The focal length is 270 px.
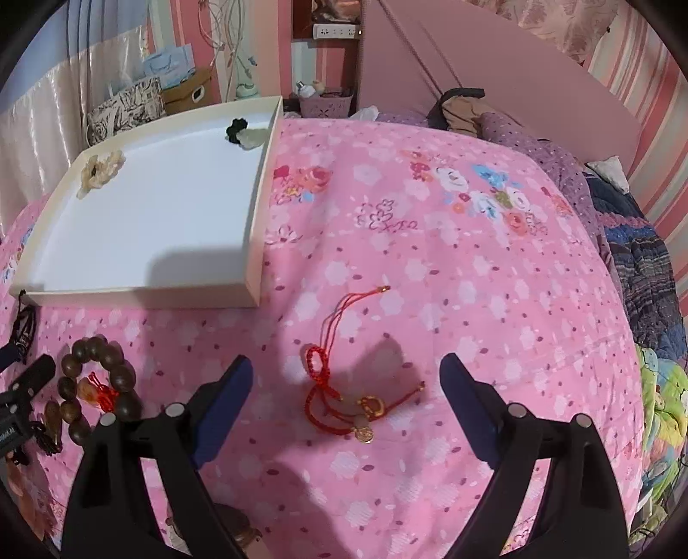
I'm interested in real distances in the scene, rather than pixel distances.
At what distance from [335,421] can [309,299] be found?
0.244ft

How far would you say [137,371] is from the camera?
0.428ft

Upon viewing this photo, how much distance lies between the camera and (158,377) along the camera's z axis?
13.1 centimetres

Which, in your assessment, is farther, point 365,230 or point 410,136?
point 410,136

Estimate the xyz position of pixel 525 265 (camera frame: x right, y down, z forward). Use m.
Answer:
(0.151, -0.014, 0.184)

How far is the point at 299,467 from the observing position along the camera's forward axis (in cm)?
11.6

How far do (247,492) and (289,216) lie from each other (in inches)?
7.49

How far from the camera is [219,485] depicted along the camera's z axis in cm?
10.4

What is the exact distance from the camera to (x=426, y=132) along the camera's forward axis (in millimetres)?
276

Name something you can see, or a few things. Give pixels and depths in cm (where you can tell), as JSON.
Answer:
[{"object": "wristwatch", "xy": [234, 527]}, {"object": "tray", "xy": [253, 240], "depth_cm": 15.1}]

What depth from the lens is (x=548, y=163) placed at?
567 mm

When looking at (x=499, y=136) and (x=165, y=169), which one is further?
(x=499, y=136)

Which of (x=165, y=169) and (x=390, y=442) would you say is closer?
(x=390, y=442)

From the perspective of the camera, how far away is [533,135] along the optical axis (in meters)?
0.643

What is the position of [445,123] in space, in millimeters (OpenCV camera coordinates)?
(342, -540, 740)

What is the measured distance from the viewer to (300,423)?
128 millimetres

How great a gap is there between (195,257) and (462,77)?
102.3cm

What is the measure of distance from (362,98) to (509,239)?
0.811 m
